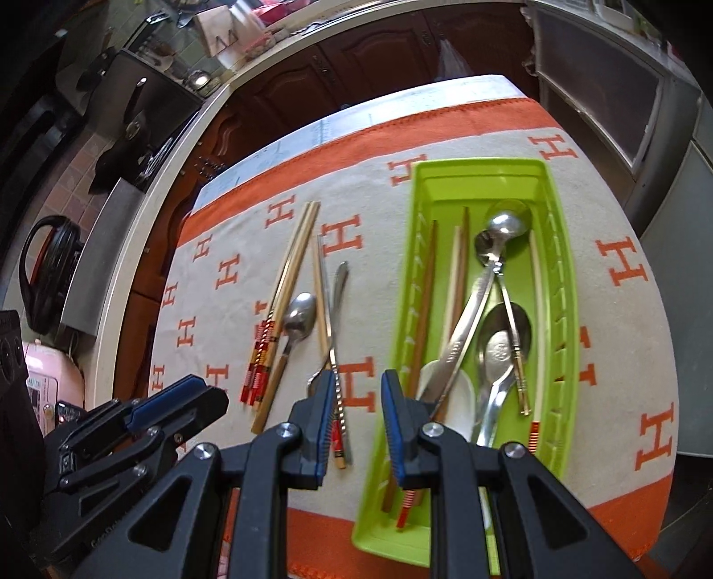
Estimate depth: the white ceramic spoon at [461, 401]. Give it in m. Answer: 0.168 m.
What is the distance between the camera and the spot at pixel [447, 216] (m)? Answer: 0.229 m.
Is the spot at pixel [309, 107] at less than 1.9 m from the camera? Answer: Yes.
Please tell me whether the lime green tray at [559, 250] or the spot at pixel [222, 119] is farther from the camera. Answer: The spot at pixel [222, 119].
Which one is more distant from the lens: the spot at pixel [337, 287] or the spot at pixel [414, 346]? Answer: The spot at pixel [337, 287].
